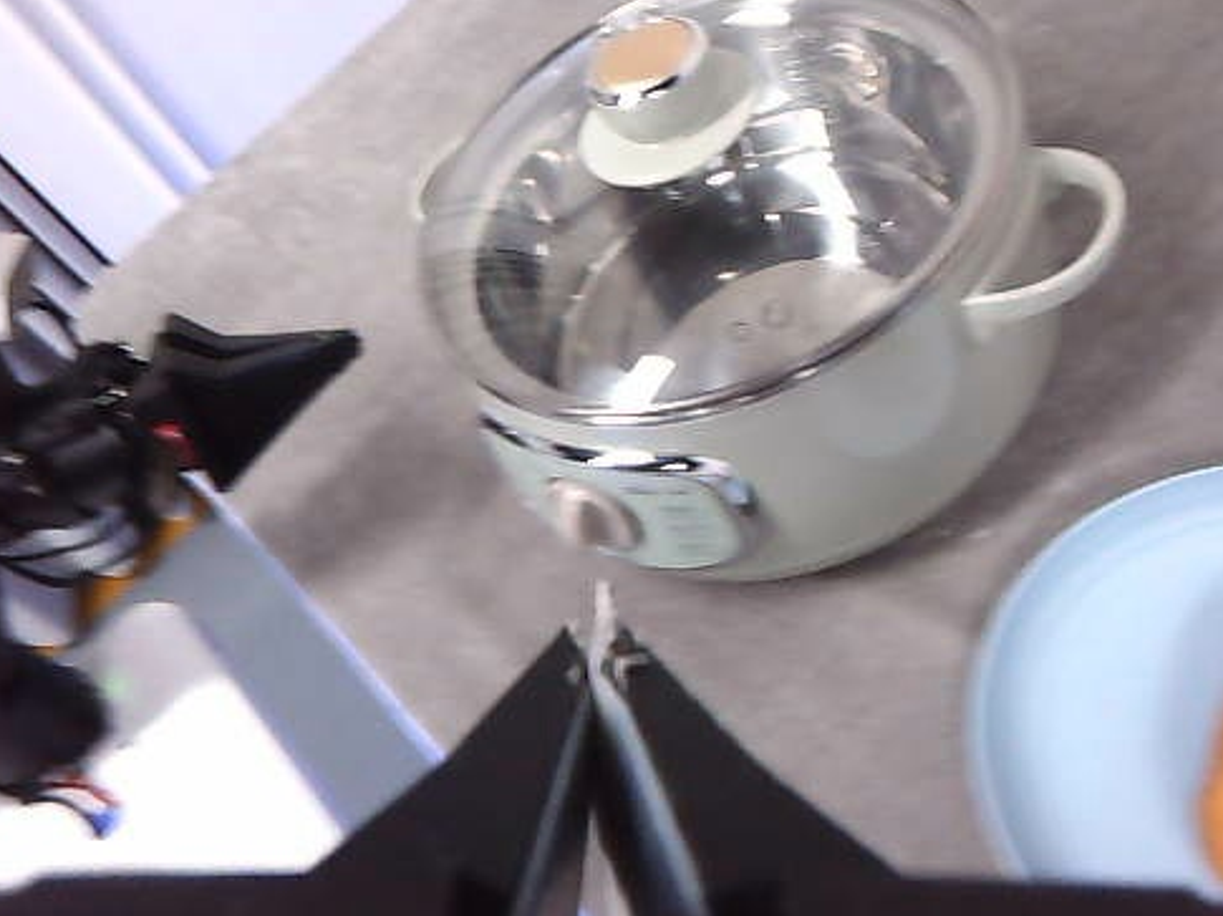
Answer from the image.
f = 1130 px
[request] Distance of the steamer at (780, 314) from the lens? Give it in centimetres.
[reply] 54.1 cm
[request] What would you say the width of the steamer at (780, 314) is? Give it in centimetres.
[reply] 24.1 cm
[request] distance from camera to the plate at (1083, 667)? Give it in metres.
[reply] 0.410 m
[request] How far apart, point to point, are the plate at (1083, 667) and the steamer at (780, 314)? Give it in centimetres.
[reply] 21.1 cm
